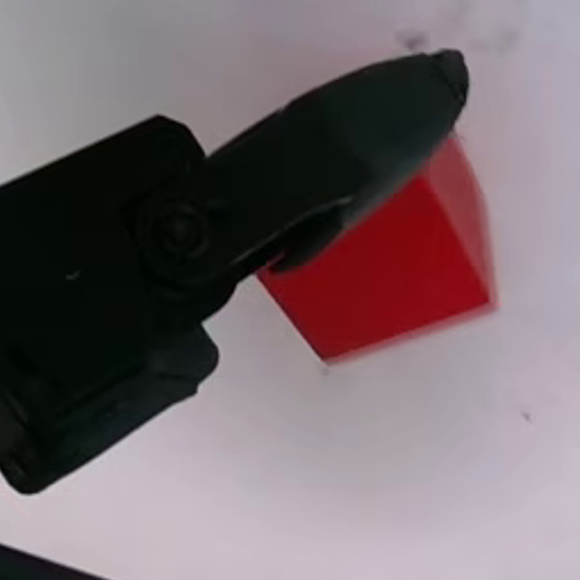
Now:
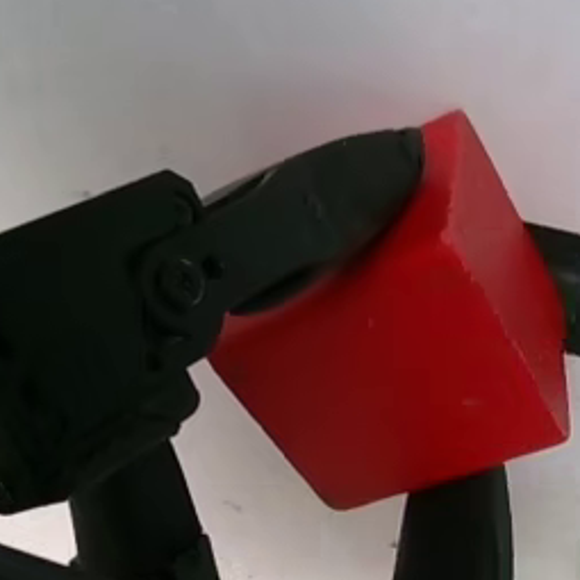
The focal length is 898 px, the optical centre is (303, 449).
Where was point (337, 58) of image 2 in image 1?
out of view
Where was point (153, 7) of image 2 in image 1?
out of view
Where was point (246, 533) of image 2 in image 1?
out of view
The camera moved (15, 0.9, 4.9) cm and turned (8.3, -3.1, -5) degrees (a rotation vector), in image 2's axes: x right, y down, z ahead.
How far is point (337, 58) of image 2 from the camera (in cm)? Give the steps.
Same point in image 1: out of view, so can't triangulate
Depth ≈ 16.0 cm
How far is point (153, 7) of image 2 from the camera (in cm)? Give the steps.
Same point in image 1: out of view, so can't triangulate
Depth ≈ 15.7 cm
